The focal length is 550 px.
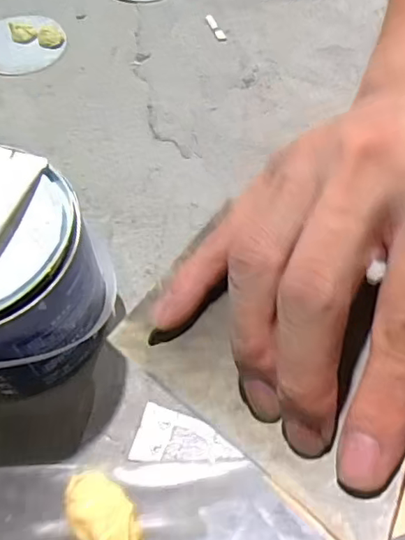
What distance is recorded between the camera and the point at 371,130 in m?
0.165

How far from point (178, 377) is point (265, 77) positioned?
56.6cm

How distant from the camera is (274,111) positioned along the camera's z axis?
0.652 metres

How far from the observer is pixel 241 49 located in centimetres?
70.2

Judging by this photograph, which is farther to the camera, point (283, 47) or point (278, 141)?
point (283, 47)

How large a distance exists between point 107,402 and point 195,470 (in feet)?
1.063

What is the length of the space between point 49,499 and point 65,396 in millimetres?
324

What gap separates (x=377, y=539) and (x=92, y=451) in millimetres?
343

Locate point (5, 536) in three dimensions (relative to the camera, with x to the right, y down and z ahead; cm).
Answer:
(-5.4, 7.3, 15.9)

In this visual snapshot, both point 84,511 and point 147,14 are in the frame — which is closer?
point 84,511

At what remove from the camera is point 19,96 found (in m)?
0.655

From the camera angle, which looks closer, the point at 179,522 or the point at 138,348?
the point at 179,522

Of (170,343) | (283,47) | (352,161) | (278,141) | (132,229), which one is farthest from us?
(283,47)

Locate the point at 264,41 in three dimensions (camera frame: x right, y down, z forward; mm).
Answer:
(84, -306, 708)

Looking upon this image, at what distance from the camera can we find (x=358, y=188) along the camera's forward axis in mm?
155

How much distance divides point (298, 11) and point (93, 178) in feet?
1.295

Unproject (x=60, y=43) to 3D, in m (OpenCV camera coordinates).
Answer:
(-0.185, -0.295, 0.699)

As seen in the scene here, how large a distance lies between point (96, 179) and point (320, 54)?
1.117 feet

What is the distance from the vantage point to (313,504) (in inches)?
6.37

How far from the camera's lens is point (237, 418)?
18.3 centimetres

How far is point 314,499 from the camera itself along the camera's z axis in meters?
0.162

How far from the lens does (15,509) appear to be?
16.4 centimetres

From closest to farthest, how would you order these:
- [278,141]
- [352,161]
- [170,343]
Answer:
[352,161] → [170,343] → [278,141]
